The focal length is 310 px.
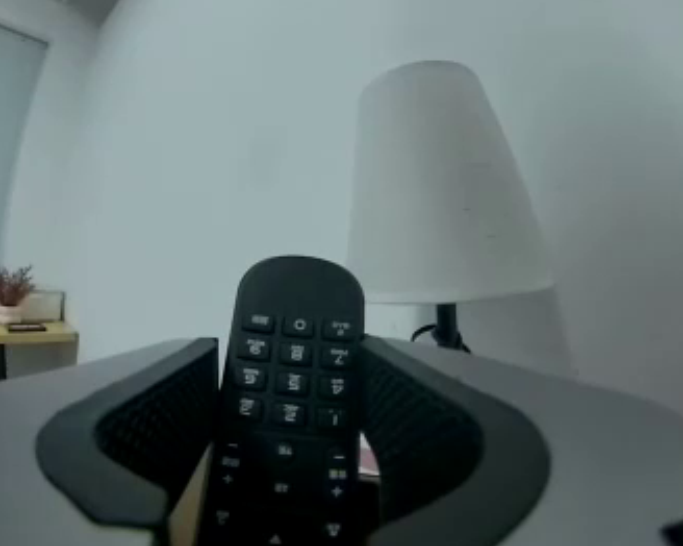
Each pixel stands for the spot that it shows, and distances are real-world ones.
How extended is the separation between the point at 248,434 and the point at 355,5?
1.820 feet

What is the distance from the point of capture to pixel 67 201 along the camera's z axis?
1198 mm

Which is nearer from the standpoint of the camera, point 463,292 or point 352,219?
point 463,292

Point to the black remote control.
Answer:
(280, 480)

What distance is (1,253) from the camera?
1070 millimetres

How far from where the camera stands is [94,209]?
3.091 ft

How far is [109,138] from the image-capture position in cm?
91.7

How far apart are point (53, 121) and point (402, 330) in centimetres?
206.8

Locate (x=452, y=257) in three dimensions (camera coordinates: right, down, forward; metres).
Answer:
(0.065, -0.008, 0.186)

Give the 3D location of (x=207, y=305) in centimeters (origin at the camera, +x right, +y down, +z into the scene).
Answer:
(-25.0, 6.9, 57.3)

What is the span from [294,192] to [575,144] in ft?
1.20

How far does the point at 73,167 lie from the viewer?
118.4cm

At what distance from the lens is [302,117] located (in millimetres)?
449

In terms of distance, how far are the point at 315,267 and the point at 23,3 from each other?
254.5 cm

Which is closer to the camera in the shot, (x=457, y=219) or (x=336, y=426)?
(x=336, y=426)

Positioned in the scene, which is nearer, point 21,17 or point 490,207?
point 490,207

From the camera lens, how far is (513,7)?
0.921 ft

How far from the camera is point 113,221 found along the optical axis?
0.84 m
